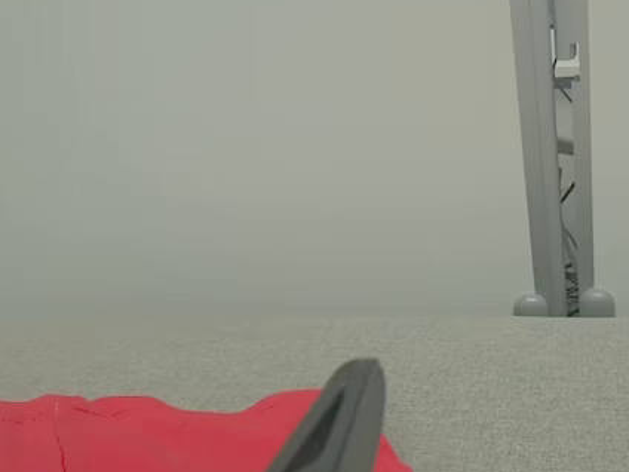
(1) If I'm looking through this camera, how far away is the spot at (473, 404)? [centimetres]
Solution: Roughly 38.8cm.
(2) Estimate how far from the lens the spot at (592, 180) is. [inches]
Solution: I'd estimate 28.4in.
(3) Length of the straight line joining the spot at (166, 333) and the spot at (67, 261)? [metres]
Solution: I get 0.454m.
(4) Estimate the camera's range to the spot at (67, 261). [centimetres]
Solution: Close to 99.1cm.
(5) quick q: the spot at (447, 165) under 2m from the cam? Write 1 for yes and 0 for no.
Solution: 1
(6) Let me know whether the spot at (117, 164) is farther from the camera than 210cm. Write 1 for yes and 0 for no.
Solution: 0
